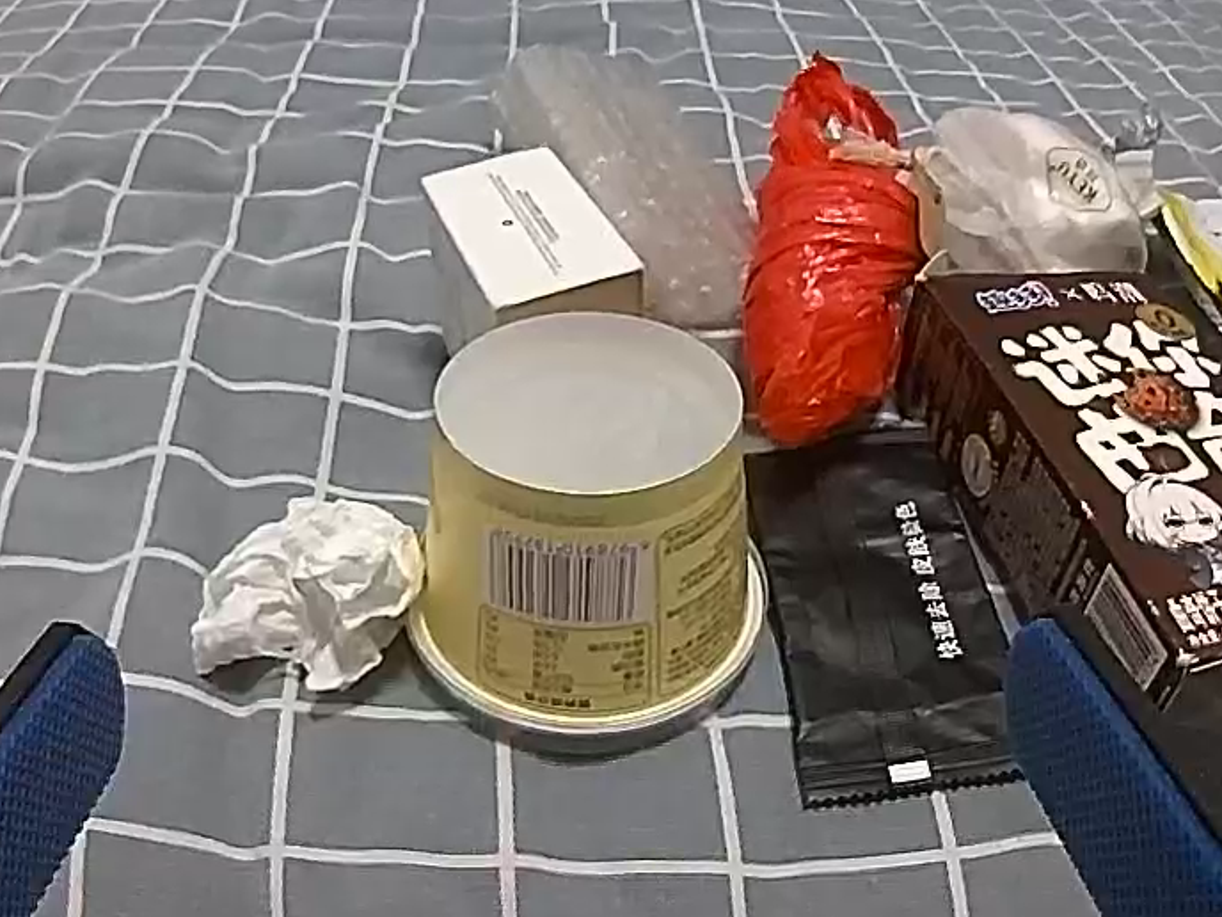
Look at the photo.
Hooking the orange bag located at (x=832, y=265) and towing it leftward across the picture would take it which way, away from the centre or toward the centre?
toward the centre
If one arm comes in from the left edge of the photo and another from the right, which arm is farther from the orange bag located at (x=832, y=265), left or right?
left
